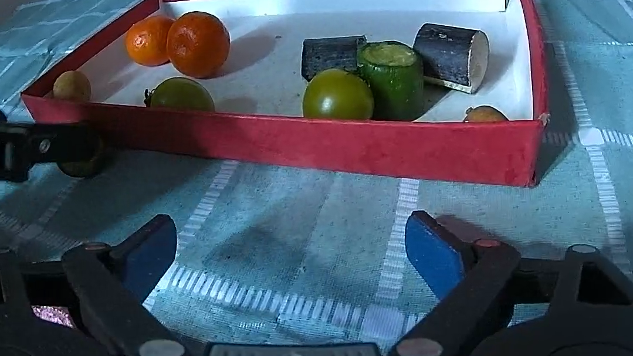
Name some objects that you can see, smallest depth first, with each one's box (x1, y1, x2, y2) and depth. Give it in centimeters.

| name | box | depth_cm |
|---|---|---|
| brown nut | [463, 106, 509, 122] | 17.2 |
| green round fruit | [303, 69, 374, 120] | 19.8 |
| dark cylindrical vegetable piece | [357, 41, 425, 121] | 20.6 |
| dark cylindrical vegetable piece | [414, 23, 489, 94] | 20.9 |
| green round fruit | [145, 77, 215, 111] | 22.3 |
| dark cylindrical vegetable piece | [302, 36, 366, 82] | 22.6 |
| green round fruit | [57, 140, 107, 178] | 22.7 |
| orange tangerine | [167, 12, 231, 79] | 27.3 |
| orange tangerine | [125, 15, 174, 66] | 31.2 |

